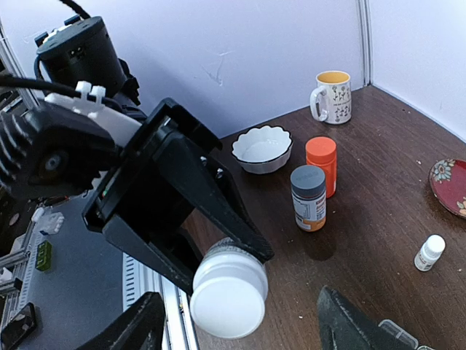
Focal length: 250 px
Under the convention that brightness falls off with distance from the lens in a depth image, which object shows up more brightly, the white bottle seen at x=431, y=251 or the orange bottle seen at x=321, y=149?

The white bottle.

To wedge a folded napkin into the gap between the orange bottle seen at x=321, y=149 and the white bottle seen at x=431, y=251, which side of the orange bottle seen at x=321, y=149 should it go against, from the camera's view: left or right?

Right.

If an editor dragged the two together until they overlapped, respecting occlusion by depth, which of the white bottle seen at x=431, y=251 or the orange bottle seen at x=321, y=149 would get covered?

The orange bottle.

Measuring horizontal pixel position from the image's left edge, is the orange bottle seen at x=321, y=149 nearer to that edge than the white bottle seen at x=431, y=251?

Yes.

